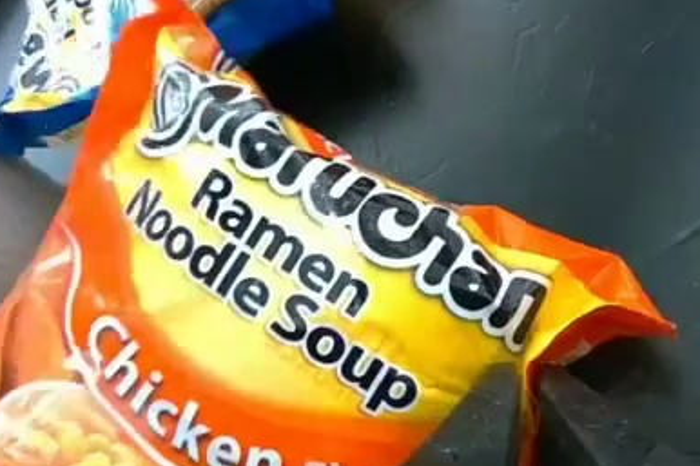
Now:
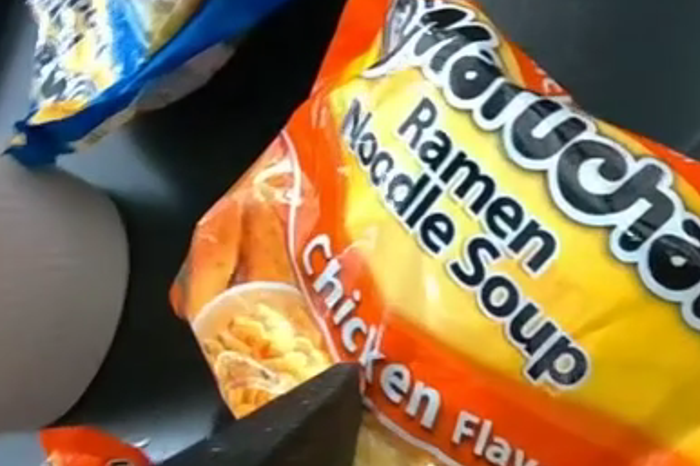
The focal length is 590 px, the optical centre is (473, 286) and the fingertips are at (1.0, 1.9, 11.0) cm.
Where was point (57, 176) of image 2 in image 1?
[20, 170]
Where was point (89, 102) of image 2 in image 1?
[71, 98]
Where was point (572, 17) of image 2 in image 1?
[583, 92]
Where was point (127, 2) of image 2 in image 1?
[130, 6]
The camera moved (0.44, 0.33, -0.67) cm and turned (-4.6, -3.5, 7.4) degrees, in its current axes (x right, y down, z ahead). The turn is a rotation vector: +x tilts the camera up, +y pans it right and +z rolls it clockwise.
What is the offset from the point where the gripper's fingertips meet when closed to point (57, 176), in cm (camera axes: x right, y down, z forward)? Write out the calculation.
Match in image 1: (20, 170)
Lens distortion: small
Without the rotation = (20, 170) rotated by (4.6, 3.5, -7.4) degrees = (55, 182)
Parallax in y = 182 − 176 = 6 px, too small to triangulate
Depth ≈ 18.6 cm
Right of the camera ≈ -13.3 cm
Down from the camera ≈ -3.5 cm
From the fingertips = (right, down, depth) − fingertips = (-13.3, -3.5, 18.6) − (1.0, 1.9, 11.0) = (-14.3, -5.4, 7.6) cm
Between the fingers? no
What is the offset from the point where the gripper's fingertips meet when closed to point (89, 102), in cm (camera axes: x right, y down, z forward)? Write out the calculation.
Match in image 1: (71, 98)
Lens distortion: small
Without the rotation = (71, 98) rotated by (4.6, 3.5, -7.4) degrees = (89, 104)
Parallax in y = 104 − 102 = 2 px, too small to triangulate
Depth ≈ 16.4 cm
Right of the camera ≈ -10.8 cm
Down from the camera ≈ -5.2 cm
From the fingertips = (right, down, depth) − fingertips = (-10.8, -5.2, 16.4) − (1.0, 1.9, 11.0) = (-11.8, -7.1, 5.4) cm
Between the fingers? no
